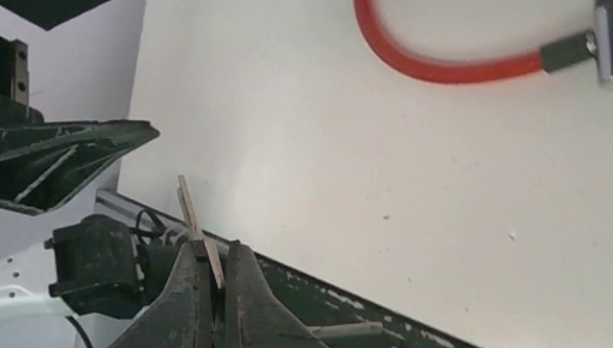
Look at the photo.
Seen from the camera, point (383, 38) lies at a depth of 0.467 meters.
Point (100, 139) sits 0.278 meters from the camera.
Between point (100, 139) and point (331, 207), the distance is 0.251 meters.
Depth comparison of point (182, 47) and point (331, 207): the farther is point (182, 47).
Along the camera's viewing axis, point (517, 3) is 0.391 meters out.
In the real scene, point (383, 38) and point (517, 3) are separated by 0.104 meters, point to point.
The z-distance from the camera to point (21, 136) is 0.258 meters.
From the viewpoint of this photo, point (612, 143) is 0.341 meters away.
